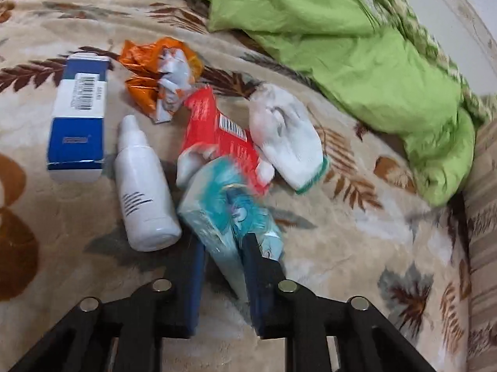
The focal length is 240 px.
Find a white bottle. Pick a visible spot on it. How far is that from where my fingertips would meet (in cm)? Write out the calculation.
Where the fingertips would meet: at (222, 242), depth ≈ 12.9 cm
White bottle: at (145, 188), depth ≈ 12.6 cm
Forward = object depth - fingertip depth = 12.6 - 12.9 = -0.3 cm
Right of the fingertips ≈ -4.2 cm
Down from the fingertips ≈ -3.0 cm
Distance = sqrt(forward^2 + right^2 + down^2) = sqrt((-0.3)^2 + (-4.2)^2 + (-3.0)^2) = 5.2 cm
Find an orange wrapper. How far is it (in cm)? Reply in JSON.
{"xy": [157, 74], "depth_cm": 17.5}
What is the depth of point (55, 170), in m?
0.105
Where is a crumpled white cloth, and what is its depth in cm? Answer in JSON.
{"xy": [284, 133], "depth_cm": 19.9}
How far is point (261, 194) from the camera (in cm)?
18.6
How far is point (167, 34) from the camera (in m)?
0.294
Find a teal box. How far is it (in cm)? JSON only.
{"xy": [229, 211], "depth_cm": 11.2}
